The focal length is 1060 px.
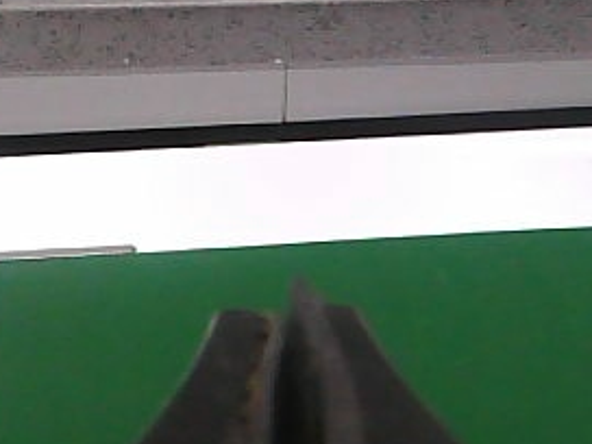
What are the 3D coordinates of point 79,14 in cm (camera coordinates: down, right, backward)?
(-11.0, -11.5, -55.6)

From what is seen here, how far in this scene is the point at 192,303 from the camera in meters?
0.425

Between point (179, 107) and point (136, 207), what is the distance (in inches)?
2.78

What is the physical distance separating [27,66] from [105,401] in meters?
0.252

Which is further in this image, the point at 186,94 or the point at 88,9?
the point at 186,94

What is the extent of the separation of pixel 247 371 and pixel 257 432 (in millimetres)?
13

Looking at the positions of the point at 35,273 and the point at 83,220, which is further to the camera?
the point at 83,220

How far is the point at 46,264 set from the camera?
1.441 ft

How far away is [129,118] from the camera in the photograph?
2.017 feet

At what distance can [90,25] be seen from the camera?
22.10 inches

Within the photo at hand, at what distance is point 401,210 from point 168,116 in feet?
0.481

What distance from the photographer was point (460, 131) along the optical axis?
644 millimetres

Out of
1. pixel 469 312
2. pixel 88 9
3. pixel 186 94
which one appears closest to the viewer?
pixel 469 312

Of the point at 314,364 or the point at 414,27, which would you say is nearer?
the point at 314,364

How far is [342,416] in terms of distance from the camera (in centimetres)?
9.4

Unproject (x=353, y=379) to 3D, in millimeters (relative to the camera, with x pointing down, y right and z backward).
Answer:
(15, 5, -101)

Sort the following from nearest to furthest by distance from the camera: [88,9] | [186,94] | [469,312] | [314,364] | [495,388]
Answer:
1. [314,364]
2. [495,388]
3. [469,312]
4. [88,9]
5. [186,94]

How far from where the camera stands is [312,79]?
608 millimetres

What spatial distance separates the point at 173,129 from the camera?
2.048ft

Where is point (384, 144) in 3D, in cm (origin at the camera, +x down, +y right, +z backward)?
(-4.6, 5.2, -62.9)

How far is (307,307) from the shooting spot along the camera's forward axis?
11.9cm

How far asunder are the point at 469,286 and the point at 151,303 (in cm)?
12.8

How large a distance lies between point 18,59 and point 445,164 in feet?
0.810
